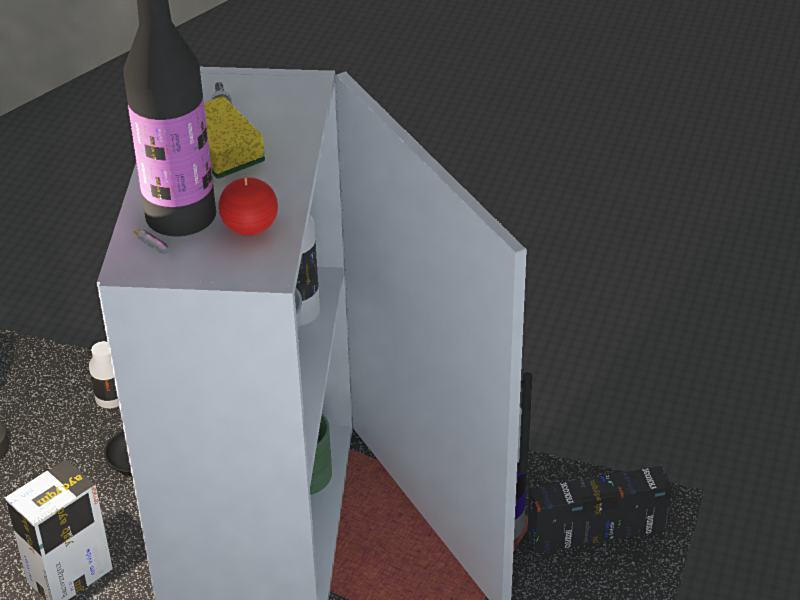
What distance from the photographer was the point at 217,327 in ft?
5.665

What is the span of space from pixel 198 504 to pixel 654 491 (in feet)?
2.036

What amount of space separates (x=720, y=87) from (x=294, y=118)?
2852 millimetres

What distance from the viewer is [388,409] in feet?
7.308

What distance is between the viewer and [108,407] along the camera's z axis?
2.424 m

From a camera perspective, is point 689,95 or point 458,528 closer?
point 458,528

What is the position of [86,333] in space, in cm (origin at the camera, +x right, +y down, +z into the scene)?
(-72.5, 7.8, 386.0)

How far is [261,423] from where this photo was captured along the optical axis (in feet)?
5.962

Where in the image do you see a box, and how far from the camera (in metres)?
(598, 509), 2.176 metres

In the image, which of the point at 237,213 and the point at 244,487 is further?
the point at 244,487

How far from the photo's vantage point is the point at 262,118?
1.917 meters

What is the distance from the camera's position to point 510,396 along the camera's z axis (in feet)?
6.133

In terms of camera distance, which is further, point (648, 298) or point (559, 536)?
point (648, 298)

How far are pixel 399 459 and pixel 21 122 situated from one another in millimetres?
2552

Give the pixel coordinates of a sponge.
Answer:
(231,139)

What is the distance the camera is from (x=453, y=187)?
5.952ft

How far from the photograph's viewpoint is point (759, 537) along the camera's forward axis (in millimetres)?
3371

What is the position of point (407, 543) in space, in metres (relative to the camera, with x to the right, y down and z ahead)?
(0.010, 0.325, 2.225)

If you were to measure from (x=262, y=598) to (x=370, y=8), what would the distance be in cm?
312.1
